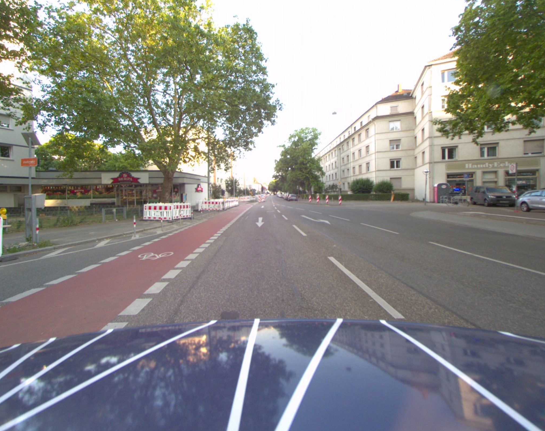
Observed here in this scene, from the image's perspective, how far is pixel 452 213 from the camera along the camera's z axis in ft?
55.3

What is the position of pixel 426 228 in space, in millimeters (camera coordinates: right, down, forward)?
(6889, 529, 11544)

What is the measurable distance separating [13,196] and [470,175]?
45.2m

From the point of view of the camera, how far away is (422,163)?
33942mm

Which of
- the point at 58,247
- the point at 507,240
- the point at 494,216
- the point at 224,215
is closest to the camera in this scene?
the point at 58,247

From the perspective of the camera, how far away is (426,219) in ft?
48.3

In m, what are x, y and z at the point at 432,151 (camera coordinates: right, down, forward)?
(18.96, -7.73, 29.87)

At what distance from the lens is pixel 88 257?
7103mm

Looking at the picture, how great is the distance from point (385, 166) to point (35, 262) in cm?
4244

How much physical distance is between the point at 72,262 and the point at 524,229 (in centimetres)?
1696

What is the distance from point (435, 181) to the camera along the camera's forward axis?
30108 mm

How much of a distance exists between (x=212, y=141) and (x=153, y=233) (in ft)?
60.0

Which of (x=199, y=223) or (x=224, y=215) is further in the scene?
(x=224, y=215)

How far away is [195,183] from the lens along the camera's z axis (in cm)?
2678

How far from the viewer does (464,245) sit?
8.07m

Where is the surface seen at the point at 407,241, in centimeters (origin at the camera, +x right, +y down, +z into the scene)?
(450, 85, 864)

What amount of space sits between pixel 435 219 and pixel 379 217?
9.36 feet

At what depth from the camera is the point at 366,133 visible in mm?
44204

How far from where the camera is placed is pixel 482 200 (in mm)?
24381

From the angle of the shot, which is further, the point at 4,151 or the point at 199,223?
the point at 4,151

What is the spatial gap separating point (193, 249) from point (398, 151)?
39986mm

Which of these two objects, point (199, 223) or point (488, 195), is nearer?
point (199, 223)

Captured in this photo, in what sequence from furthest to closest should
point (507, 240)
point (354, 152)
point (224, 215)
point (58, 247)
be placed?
point (354, 152)
point (224, 215)
point (507, 240)
point (58, 247)
